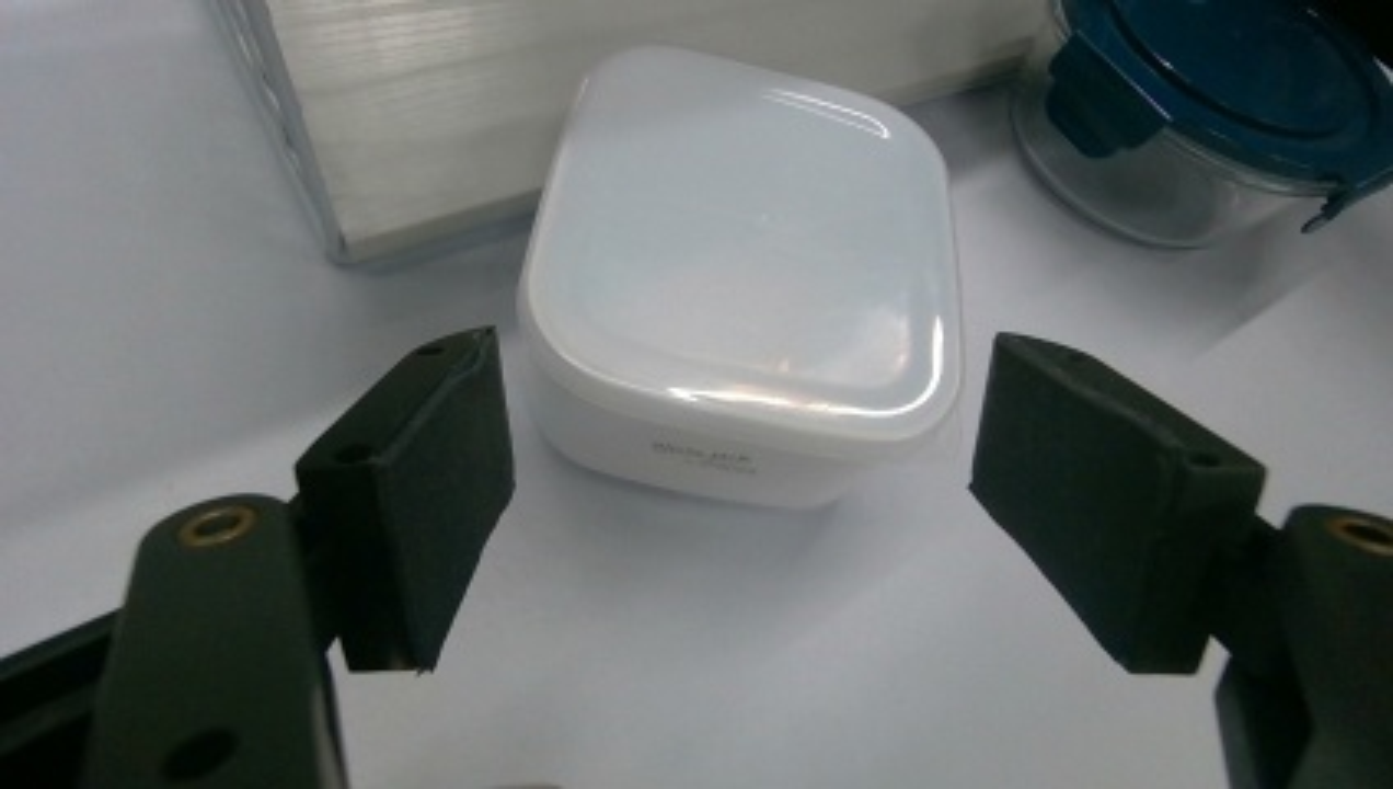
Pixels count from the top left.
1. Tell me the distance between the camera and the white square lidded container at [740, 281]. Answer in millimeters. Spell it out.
one hundred seventy-eight millimetres
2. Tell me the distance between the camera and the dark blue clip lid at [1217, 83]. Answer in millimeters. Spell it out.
two hundred sixty-three millimetres
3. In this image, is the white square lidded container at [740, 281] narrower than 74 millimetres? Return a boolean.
false
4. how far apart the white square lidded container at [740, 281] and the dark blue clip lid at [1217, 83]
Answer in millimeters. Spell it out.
two hundred twenty millimetres
